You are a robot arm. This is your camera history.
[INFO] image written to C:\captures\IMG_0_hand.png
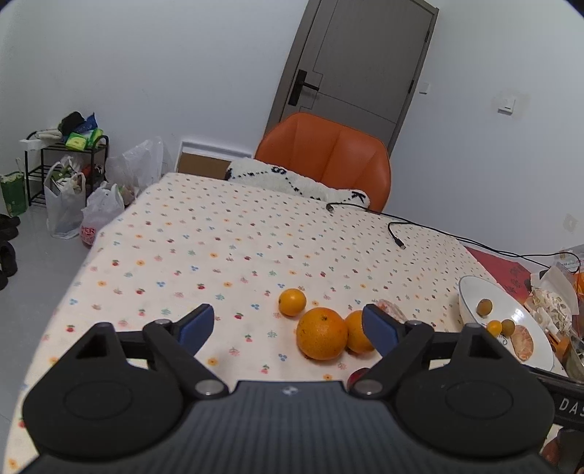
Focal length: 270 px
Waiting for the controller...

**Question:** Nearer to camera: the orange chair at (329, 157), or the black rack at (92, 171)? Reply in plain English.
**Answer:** It looks like the orange chair is nearer.

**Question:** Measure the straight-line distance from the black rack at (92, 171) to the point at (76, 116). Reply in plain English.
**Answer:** Around 15.2 in, point to point.

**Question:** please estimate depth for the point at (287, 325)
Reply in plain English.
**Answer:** 9.0 in.

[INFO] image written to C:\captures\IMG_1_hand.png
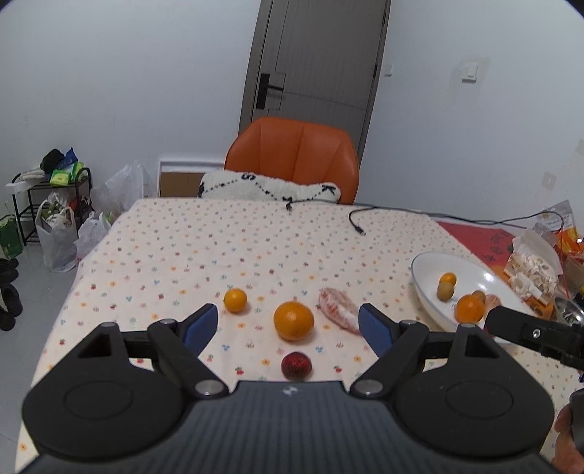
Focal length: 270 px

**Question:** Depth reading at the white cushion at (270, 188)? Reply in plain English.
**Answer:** The white cushion at (270, 188) sits about 34.6 in away.

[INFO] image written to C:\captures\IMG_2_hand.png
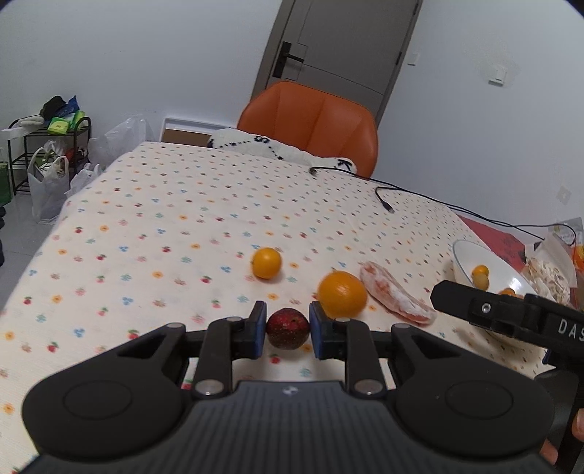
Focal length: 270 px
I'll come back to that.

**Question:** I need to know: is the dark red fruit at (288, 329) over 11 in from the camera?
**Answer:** no

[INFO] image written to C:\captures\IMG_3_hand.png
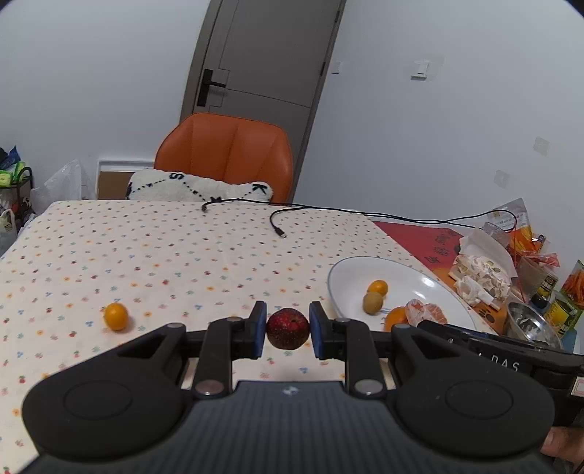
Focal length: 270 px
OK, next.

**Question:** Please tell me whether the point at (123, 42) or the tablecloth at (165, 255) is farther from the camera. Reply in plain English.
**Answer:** Probably the point at (123, 42).

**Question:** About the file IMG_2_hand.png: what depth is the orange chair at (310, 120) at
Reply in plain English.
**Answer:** The depth is 34.4 in.

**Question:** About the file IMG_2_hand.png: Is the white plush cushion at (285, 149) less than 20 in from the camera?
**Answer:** no

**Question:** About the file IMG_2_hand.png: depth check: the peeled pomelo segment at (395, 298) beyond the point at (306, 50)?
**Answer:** no

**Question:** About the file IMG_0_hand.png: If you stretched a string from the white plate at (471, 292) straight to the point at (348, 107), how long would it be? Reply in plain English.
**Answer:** Around 60.3 in.

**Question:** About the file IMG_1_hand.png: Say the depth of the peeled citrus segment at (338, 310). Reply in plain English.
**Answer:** The depth is 10.8 in.

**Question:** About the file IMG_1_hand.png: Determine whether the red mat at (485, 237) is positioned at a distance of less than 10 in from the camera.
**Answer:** no

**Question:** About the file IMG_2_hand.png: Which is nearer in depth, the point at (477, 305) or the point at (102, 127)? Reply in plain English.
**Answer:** Going with the point at (477, 305).

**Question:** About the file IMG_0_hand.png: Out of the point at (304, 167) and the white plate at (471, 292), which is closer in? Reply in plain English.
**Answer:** It looks like the white plate at (471, 292) is nearer.

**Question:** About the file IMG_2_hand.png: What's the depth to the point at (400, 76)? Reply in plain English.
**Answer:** Roughly 57.2 in.

